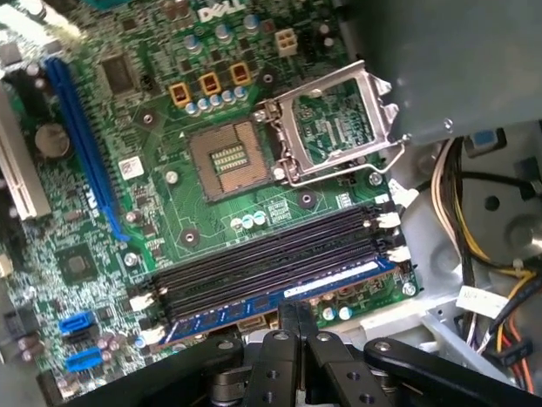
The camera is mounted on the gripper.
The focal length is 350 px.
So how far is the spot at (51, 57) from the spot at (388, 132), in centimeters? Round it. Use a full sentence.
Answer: The 3D distance between the spot at (51, 57) and the spot at (388, 132) comes to 20 centimeters.
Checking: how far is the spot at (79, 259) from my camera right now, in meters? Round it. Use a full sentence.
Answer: In camera coordinates, the spot at (79, 259) has a depth of 0.21 meters.
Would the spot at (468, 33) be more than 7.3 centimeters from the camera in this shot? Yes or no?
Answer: Yes.
